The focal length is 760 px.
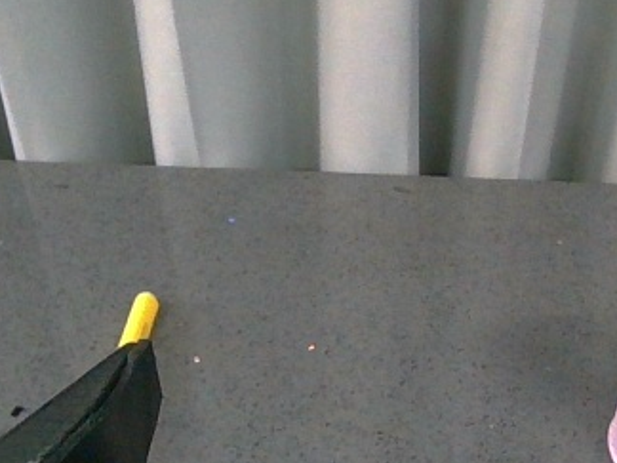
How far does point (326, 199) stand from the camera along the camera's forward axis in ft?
2.077

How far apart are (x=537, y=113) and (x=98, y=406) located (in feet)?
1.940

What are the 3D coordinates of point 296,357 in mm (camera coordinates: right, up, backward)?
(-7, -77, -471)

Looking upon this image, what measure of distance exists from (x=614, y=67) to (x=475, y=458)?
1.242ft

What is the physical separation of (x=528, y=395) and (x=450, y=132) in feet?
0.994

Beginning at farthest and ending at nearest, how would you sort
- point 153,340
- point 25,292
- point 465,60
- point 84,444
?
point 465,60 → point 25,292 → point 153,340 → point 84,444

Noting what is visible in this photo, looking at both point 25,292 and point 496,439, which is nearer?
point 496,439

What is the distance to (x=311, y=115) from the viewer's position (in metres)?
0.679

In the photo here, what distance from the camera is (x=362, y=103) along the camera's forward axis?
62.7cm

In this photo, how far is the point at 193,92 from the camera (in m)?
0.634

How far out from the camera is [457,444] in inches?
16.04

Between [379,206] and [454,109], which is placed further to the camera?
[454,109]

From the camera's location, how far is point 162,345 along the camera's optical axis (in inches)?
19.06

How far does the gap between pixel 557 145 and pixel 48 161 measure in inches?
17.86

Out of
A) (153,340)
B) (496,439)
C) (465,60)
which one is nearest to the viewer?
(496,439)

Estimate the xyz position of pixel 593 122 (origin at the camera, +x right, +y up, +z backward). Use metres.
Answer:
(0.254, 0.097, -0.654)

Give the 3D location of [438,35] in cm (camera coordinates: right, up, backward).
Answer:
(11.0, 16.5, -62.9)

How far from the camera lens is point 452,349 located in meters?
0.472

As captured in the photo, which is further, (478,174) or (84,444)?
(478,174)

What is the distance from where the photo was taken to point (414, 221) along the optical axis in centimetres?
60.0

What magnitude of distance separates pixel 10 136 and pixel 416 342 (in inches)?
16.43

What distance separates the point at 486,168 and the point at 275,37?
214mm

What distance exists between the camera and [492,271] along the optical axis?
0.539 m
